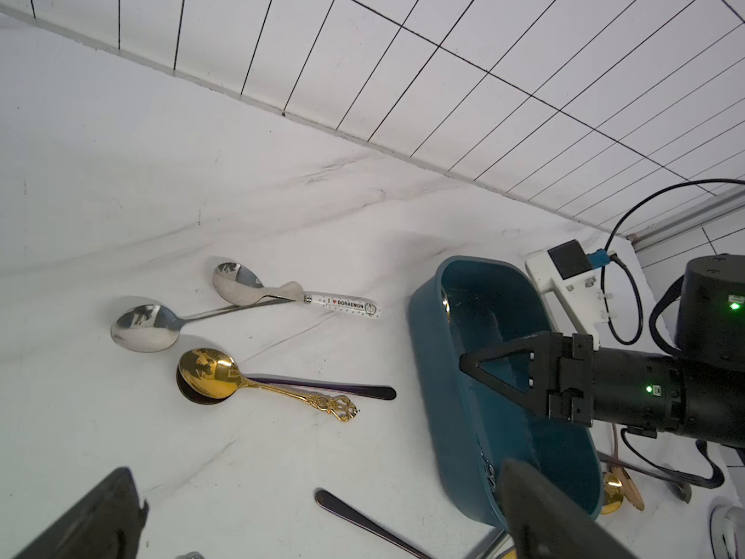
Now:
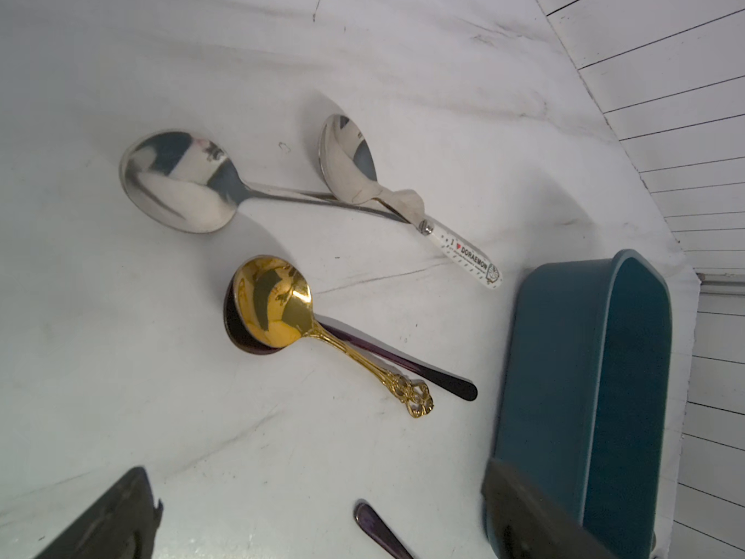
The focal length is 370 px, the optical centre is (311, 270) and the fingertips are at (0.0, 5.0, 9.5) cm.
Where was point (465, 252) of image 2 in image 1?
[341, 303]
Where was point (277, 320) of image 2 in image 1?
[213, 381]
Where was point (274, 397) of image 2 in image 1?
[231, 430]
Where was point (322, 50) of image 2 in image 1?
[208, 235]
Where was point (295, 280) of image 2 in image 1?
[216, 355]
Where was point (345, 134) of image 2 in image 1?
[231, 271]
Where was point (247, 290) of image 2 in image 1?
[188, 371]
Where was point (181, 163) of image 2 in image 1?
[138, 320]
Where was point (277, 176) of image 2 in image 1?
[199, 307]
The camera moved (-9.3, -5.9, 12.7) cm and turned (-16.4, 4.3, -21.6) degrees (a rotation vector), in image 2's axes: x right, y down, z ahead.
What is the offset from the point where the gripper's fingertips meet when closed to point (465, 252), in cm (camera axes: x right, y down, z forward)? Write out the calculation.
Match in image 1: (341, 303)
Lens distortion: small
Without the rotation = (341, 303) rotated by (16.4, -4.3, 21.6) degrees = (319, 202)
Parallax in x = 319 - 465 = -146 px
Pixels from centre = 319 - 311 = 8 px
Depth = (focal length × move right - pixels from centre × move ahead) / parallax = (370 × (-9.3) - 8 × 12.7) / (-146) = (-3441 - 101.6) / (-146) = -3542.6 / (-146) = 24.3 cm
Right of the camera = (x - centre x) × depth / focal length = (465 - 311) × 24.3 / 370 = 10.1 cm
Down from the camera = (y - centre y) × depth / focal length = (252 - 270) × 24.3 / 370 = -1.2 cm
From the fingertips = (right, down, depth) - fingertips = (10.1, -1.2, 24.3) - (0.0, 5.0, 9.5) = (10.1, -6.2, 14.8) cm
Between the fingers? no
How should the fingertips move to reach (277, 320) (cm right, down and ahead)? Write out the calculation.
Match in image 1: (213, 381)
Lens distortion: small
Without the rotation = (213, 381) rotated by (16.4, -4.3, 21.6) degrees = (172, 227)
Parallax in x = 172 - 277 = -105 px
Pixels from centre = 172 - 311 = -139 px
Depth = (focal length × move right - pixels from centre × move ahead) / parallax = (370 × (-9.3) - (-139) × 12.7) / (-105) = (-3441 - (-1765.3)) / (-105) = -1675.7 / (-105) = 16.0 cm
Right of the camera ≈ -1.5 cm
Down from the camera ≈ 2.0 cm
From the fingertips = (right, down, depth) - fingertips = (-1.5, 2.0, 16.0) - (0.0, 5.0, 9.5) = (-1.5, -3.0, 6.5) cm
Between the fingers? no
